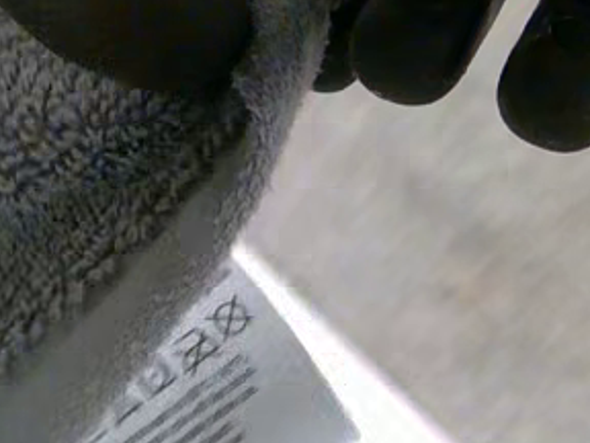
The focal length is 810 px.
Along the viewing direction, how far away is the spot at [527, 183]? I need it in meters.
0.665 meters from the camera.
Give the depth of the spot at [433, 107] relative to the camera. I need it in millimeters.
About 676 millimeters from the camera.
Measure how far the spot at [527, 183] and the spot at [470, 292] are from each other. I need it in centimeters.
roughly 11.0 centimeters
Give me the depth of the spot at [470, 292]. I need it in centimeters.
71.0 centimeters.
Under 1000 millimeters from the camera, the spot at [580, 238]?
Yep
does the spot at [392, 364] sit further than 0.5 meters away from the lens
Yep
